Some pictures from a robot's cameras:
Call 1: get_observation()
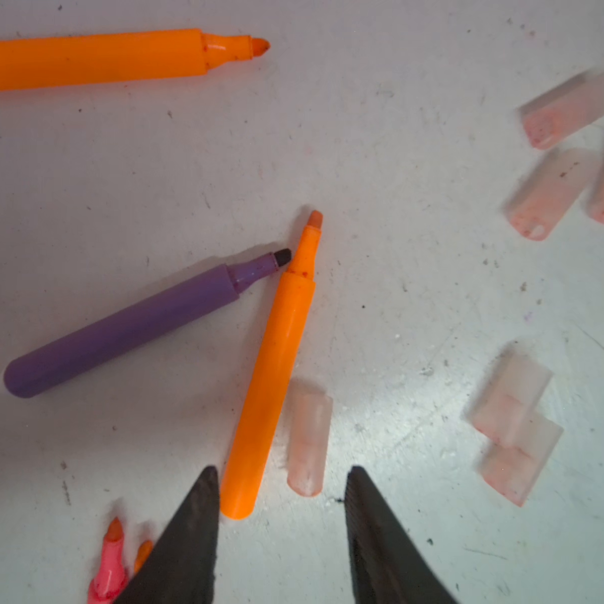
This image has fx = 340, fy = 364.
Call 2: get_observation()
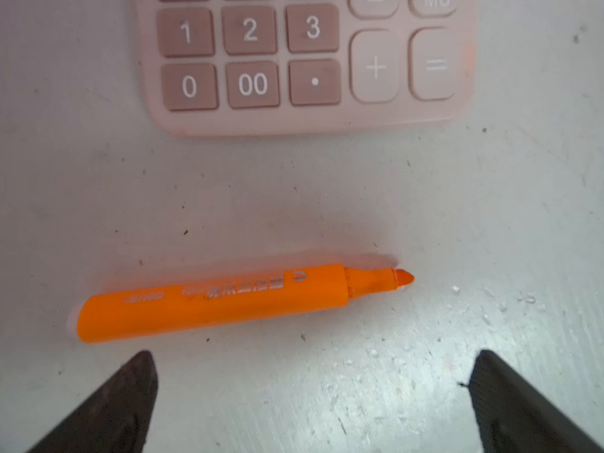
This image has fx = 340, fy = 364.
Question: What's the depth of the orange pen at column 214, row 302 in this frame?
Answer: 12.0 centimeters

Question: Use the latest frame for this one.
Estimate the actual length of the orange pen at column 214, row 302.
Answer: 11.9 centimeters

